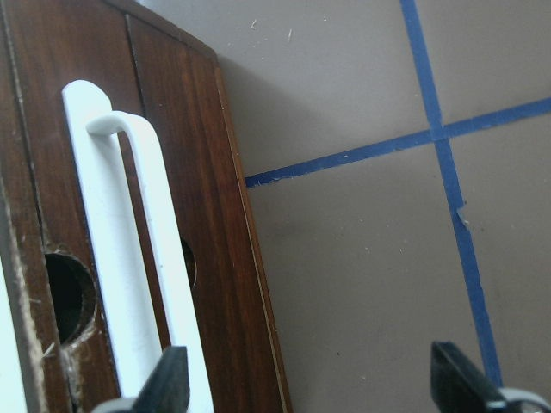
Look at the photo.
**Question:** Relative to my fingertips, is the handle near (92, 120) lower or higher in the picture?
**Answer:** higher

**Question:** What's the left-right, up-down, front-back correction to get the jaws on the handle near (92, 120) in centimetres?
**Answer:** left: 10.3 centimeters / up: 9.7 centimeters / forward: 4.5 centimeters

